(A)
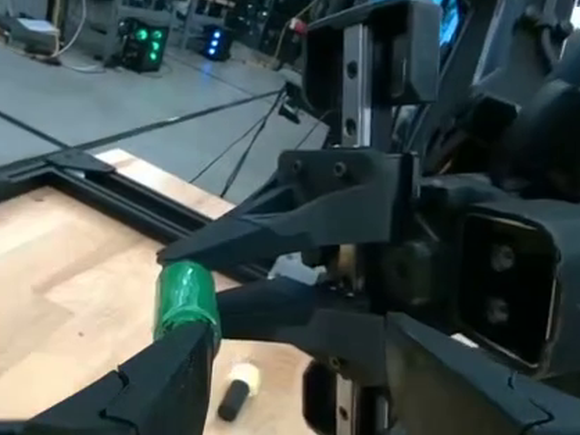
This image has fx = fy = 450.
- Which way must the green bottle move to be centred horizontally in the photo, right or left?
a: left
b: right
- b
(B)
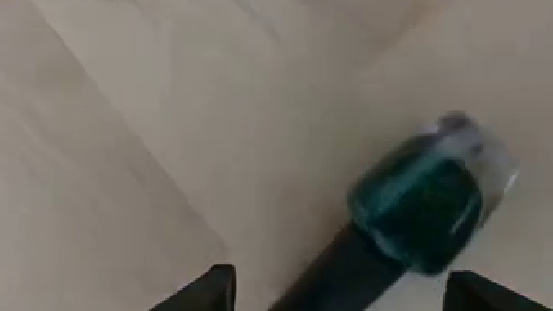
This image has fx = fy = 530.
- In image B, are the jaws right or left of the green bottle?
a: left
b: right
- a
